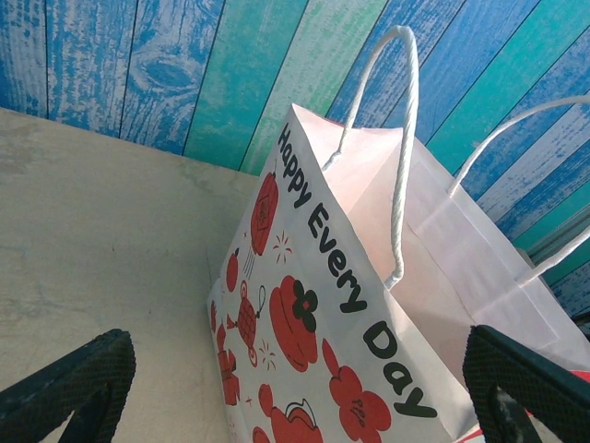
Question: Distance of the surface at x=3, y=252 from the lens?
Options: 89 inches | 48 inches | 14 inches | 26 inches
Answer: 14 inches

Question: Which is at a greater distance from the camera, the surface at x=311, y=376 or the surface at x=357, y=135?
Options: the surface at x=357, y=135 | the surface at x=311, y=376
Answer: the surface at x=357, y=135

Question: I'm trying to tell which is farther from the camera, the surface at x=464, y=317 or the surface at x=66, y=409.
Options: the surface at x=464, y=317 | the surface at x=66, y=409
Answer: the surface at x=464, y=317

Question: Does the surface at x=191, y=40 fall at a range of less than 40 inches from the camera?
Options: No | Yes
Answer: Yes

